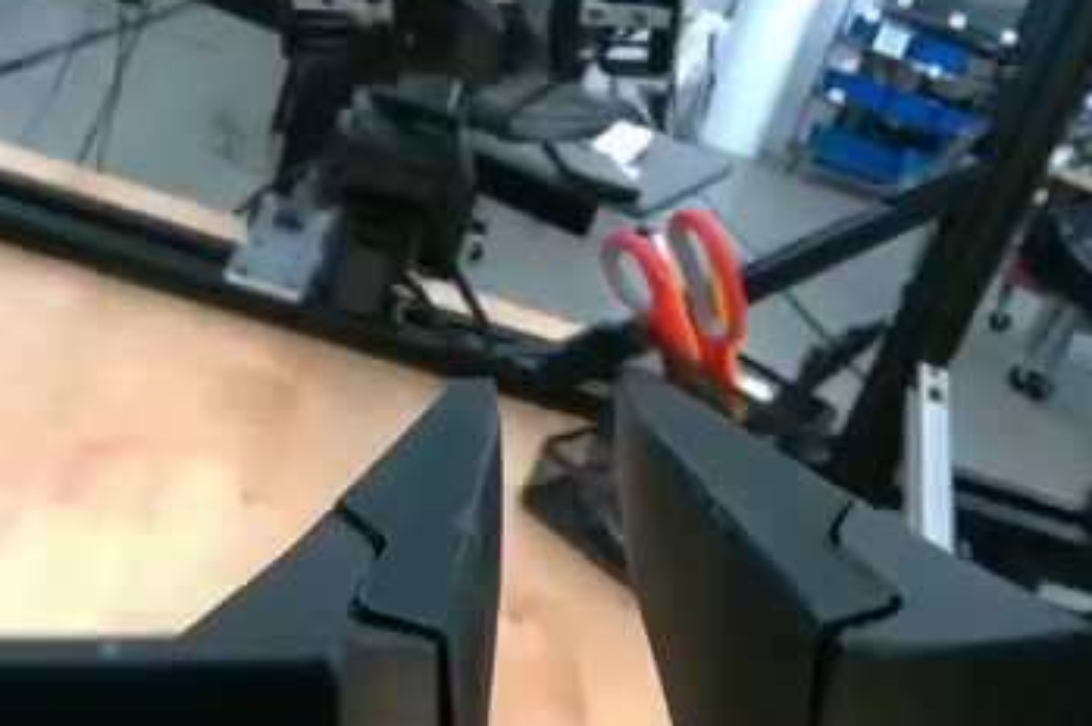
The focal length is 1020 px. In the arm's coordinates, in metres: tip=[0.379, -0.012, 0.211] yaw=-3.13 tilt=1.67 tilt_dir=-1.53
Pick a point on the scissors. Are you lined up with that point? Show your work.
Scissors: at (689, 286)
Where the gripper would land if lowered straight down: below the picture
Error right in the picture ≈ 0.142 m
Error up in the picture ≈ 0.415 m
Picture right, in the arm's axes = (cos(yaw), sin(yaw)) = (cos(-3.13), sin(-3.13)) = (-1.000, -0.012)
Picture up, in the arm's axes = (-sin(yaw), cos(yaw)) = (0.012, -1.000)
Move = error right × picture right + error up × picture up = 0.142 × (-1.000, -0.012) + 0.415 × (0.012, -1.000) = (-0.137, -0.417) m
Target = tip + move = (0.379, -0.012) + (-0.137, -0.417) = (0.242, -0.429) m
Length of the move = √((-0.137)² + (-0.417)²) = 0.439 m
Lined up (within 0.02 m)? 0.439 ≥ 0.02, so no
